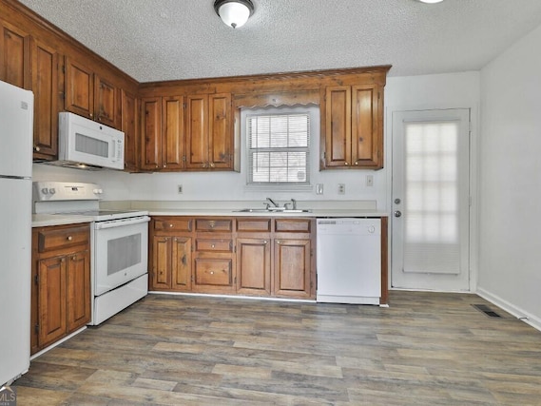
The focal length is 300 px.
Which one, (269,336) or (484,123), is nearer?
(269,336)

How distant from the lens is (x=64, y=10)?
6.88 feet

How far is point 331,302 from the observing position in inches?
117

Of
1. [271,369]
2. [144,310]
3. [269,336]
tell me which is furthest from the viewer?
[144,310]

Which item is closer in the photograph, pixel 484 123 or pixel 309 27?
pixel 309 27

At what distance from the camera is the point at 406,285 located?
3443 millimetres

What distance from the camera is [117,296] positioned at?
2.61 m

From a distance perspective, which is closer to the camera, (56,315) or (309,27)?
(56,315)

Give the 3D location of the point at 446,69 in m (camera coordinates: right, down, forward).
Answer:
(1.91, -1.45, 3.29)

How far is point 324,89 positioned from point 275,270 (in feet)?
6.55

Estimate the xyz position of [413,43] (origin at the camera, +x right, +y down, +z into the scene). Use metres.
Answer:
(1.27, -1.42, 2.68)

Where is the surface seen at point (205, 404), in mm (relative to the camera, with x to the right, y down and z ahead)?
(-331, 1027, 1498)

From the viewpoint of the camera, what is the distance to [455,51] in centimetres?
288

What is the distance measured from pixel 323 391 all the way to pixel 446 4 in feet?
8.73

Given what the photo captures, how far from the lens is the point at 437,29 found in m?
2.47

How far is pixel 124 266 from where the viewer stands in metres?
2.74

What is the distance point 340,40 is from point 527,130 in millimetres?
1766

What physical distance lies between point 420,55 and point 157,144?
2.96 m

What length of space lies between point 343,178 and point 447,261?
1.48 metres

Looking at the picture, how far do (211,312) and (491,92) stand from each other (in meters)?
3.57

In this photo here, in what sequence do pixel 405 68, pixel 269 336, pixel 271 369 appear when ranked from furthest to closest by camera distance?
pixel 405 68, pixel 269 336, pixel 271 369

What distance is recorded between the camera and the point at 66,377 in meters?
1.70

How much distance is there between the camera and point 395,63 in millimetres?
3083
